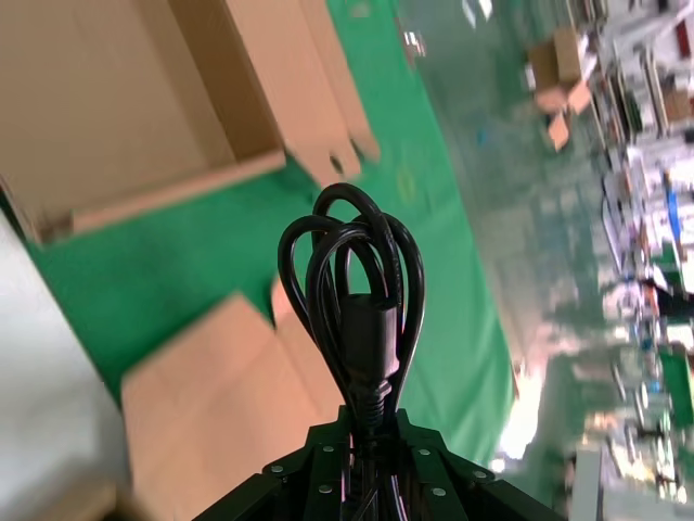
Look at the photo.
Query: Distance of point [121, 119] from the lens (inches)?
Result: 11.8 inches
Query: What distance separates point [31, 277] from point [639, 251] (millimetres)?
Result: 7072 millimetres
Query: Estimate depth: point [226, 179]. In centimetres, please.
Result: 30.1 centimetres
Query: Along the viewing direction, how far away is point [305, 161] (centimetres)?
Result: 37.0 centimetres
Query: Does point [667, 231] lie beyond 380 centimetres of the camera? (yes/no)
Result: Yes
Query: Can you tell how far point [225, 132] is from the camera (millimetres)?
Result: 366 millimetres
